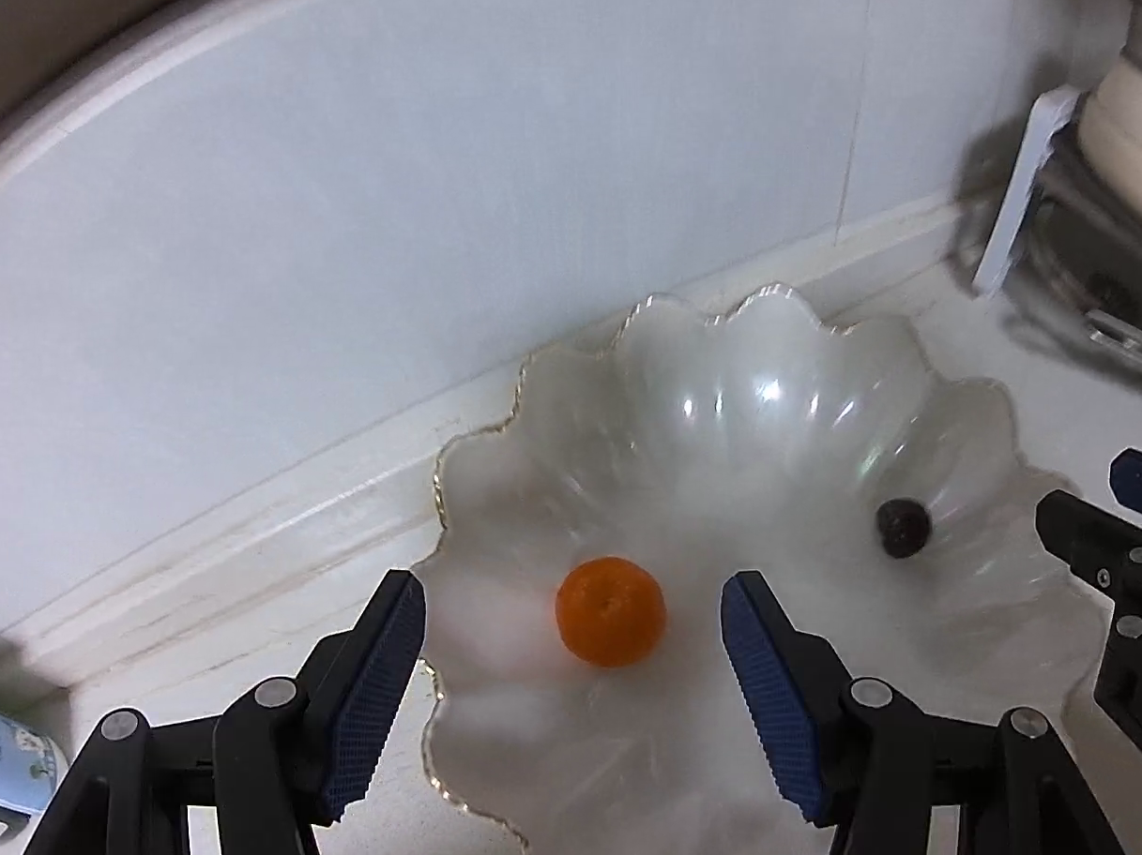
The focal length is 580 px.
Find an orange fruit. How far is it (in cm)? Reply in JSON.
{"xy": [613, 615], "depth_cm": 21.7}
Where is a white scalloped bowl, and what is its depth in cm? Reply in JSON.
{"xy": [701, 450], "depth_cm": 28.6}
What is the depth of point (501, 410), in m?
0.283
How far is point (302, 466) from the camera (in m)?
0.255
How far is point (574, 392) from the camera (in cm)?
26.6
